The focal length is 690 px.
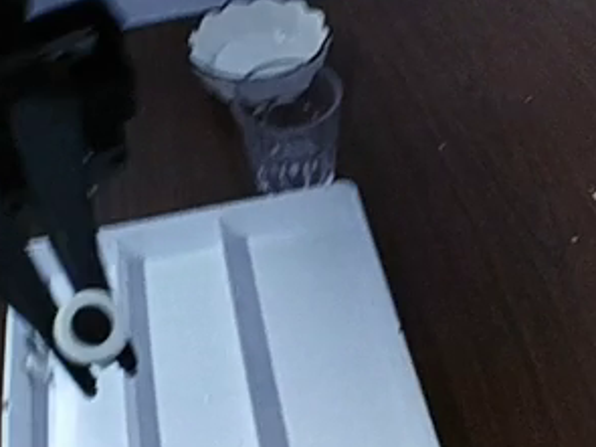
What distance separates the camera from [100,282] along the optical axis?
0.578 feet

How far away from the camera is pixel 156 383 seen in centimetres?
46.6

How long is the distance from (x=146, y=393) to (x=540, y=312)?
29.0 centimetres

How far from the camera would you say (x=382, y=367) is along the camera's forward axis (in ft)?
1.523

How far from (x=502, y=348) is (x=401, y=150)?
0.685 ft

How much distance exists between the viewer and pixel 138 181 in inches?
23.49

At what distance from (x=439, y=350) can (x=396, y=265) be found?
79 millimetres

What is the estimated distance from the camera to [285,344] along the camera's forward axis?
0.481 metres

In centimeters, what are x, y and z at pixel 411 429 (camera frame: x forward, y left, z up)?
(42.9, -7.4, -13.4)

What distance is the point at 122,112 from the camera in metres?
0.232

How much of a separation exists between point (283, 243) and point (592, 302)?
0.803 ft

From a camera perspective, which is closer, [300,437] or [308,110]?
[300,437]

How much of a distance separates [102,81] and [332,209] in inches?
13.04

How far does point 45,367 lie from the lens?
47.0cm

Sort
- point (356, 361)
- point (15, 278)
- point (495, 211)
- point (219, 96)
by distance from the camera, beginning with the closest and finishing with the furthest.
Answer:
point (15, 278) → point (356, 361) → point (495, 211) → point (219, 96)

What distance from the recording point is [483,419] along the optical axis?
0.436 meters

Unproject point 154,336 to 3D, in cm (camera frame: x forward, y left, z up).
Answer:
(49.1, 10.5, -8.3)

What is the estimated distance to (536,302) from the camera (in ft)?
1.610

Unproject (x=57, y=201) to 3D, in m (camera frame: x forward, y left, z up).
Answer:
(0.174, 0.064, 0.006)

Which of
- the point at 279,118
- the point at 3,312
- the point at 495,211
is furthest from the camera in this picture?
the point at 279,118

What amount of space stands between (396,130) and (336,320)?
0.208 meters

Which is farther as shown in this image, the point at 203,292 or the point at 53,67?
the point at 203,292

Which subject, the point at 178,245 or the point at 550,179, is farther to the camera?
the point at 550,179
